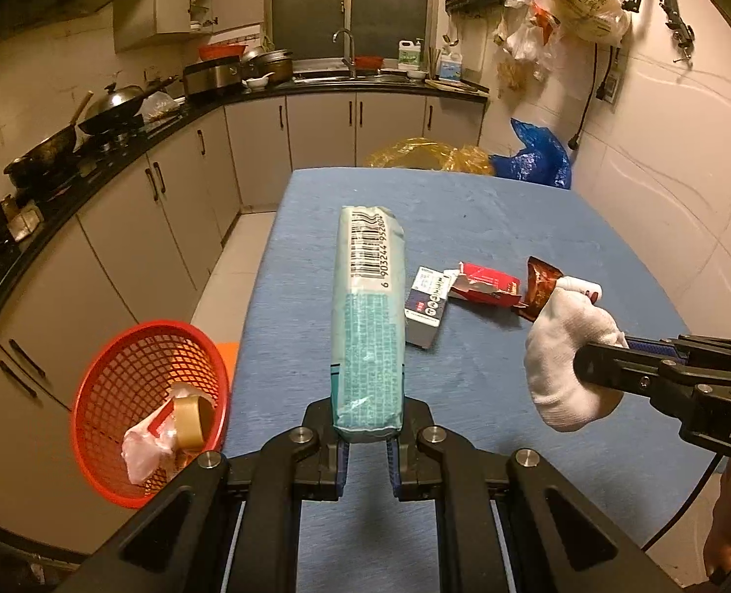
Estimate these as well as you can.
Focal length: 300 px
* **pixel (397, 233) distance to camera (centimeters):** 10
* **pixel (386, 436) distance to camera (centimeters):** 8
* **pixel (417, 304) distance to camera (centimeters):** 27
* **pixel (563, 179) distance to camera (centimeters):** 77
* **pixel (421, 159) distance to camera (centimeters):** 105
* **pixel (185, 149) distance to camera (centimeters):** 101
